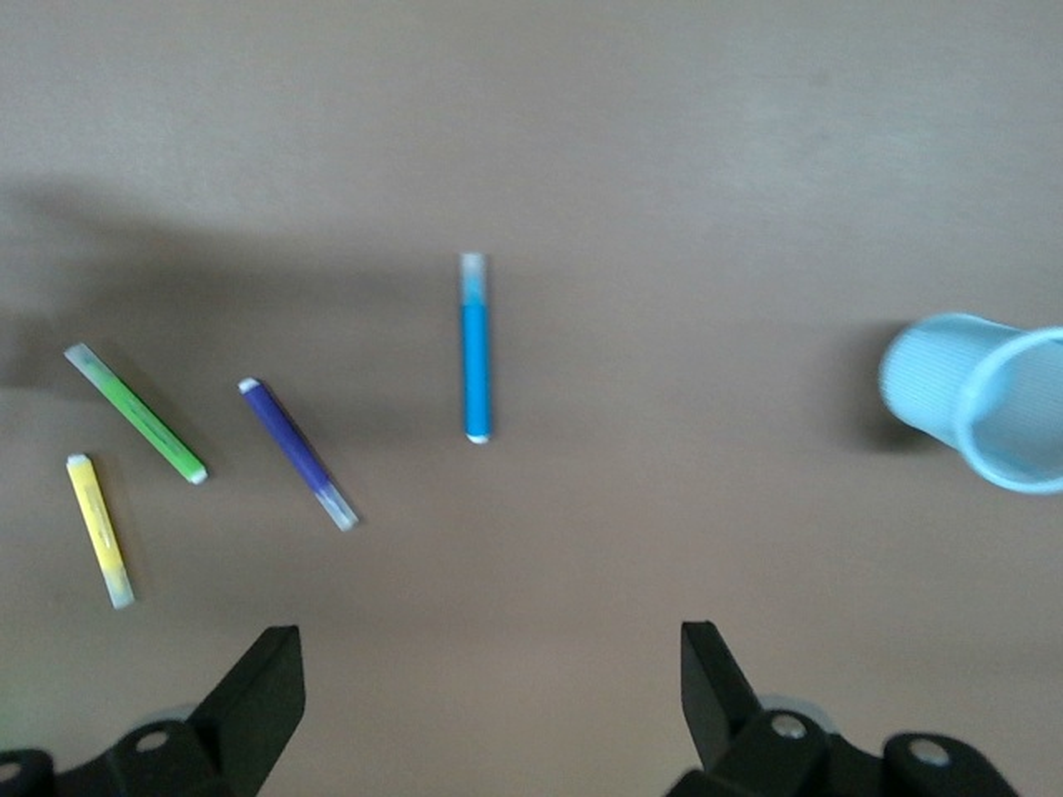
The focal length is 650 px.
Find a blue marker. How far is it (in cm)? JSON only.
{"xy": [271, 414], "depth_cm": 46.7}
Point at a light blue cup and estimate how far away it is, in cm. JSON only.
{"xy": [972, 381], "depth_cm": 33.6}
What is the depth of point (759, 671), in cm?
50.3
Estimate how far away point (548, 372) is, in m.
0.452
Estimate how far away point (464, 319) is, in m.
0.438
